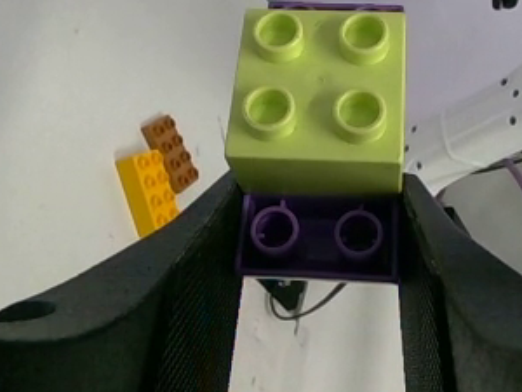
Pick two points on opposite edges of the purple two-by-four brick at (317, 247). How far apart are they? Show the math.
True span ≈ 1.5 cm
Opposite edges: (317, 277), (318, 197)
Apparent span = √((318 - 317)² + (277 - 197)²) = 80 px
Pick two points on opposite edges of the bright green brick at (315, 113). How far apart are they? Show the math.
True span ≈ 3.3 cm
Opposite edges: (314, 193), (318, 12)
Apparent span = √((318 - 314)² + (193 - 12)²) = 181 px
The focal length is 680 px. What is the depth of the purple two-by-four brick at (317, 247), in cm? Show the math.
Depth = focal length · true span / apparent span = 680 · 1.5 / 80 = 12.8 cm
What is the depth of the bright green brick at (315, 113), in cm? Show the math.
Depth = focal length · true span / apparent span = 680 · 3.3 / 181 = 12.4 cm
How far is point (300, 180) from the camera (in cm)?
12.2
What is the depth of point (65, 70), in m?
0.51
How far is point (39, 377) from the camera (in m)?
0.05
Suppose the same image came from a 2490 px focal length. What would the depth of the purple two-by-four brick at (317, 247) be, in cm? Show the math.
Depth = focal length · true span / apparent span = 2490 · 1.5 / 80 = 46.7 cm
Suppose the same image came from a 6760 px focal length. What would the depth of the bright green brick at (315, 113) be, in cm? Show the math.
Depth = focal length · true span / apparent span = 6760 · 3.3 / 181 = 123.2 cm
